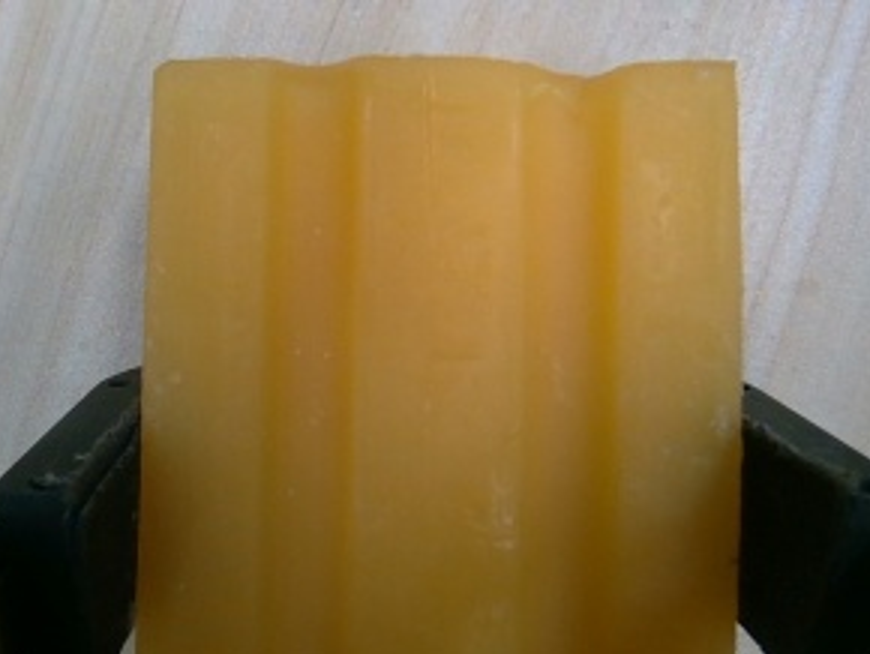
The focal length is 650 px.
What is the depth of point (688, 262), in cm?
7.0
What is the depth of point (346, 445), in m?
0.070
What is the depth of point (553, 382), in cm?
7.1
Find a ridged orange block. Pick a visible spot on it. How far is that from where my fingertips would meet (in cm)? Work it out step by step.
Where the fingertips would meet: at (415, 403), depth ≈ 11.4 cm
Ridged orange block: at (442, 361), depth ≈ 6.9 cm
Ahead = object depth - fingertip depth = 6.9 - 11.4 = -4.5 cm
Right of the fingertips ≈ -0.1 cm
Down from the fingertips ≈ -0.7 cm
Distance = √(ahead² + right² + down²) = √((-4.5)² + (-0.1)² + (-0.7)²) = 4.6 cm
